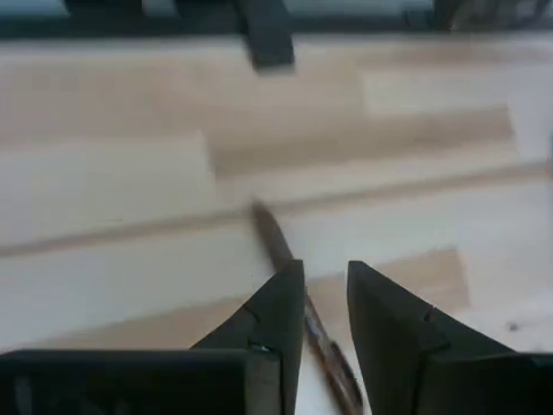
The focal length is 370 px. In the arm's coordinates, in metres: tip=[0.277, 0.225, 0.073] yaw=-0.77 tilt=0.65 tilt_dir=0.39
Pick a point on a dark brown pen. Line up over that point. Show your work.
Dark brown pen: pixel (274, 239)
Where the gripper would land: (257, 283)
Offset right in the picture ≈ 0.007 m
Offset up in the picture ≈ 0.024 m
Picture right, in the arm's axes = (cos(yaw), sin(yaw)) = (cos(-0.77), sin(-0.77)) = (0.718, -0.696)
Picture up, in the arm's axes = (-sin(yaw), cos(yaw)) = (0.696, 0.718)
Move = offset right × picture right + offset up × picture up = 0.007 × (0.718, -0.696) + 0.024 × (0.696, 0.718) = (0.022, 0.012) m
Target = tip + move = (0.277, 0.225) + (0.022, 0.012) = (0.299, 0.237) m
Distance to move = √(0.022² + 0.012²) = 0.025 m
Already lined up (within 0.02 m)? 0.025 ≥ 0.02, so no
